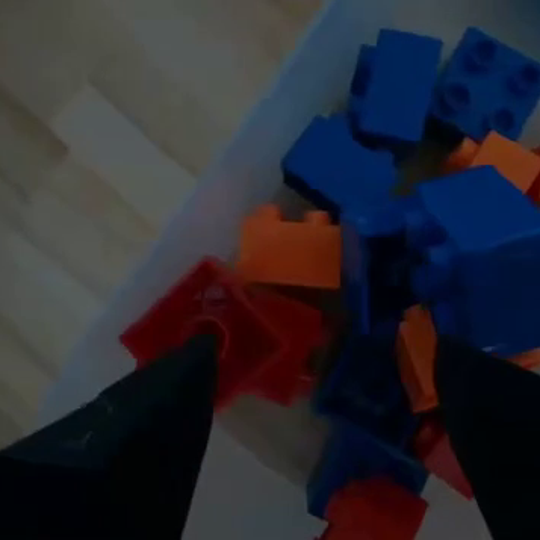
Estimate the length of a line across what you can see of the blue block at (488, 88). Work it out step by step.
Physical span ≈ 3.1 cm
Endpoints: (464, 133), (510, 49)
Apparent span = √((510 - 464)² + (133 - 49)²) = 96 px
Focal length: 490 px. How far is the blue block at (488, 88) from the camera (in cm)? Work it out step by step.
Depth = focal length × physical span / apparent span = 490 × 3.1 / 96 = 15.8 cm
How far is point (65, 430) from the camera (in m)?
0.065
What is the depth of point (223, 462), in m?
0.184
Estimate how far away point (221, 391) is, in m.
0.128
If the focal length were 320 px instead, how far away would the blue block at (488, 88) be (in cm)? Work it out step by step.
Depth = focal length × physical span / apparent span = 320 × 3.1 / 96 = 10.3 cm
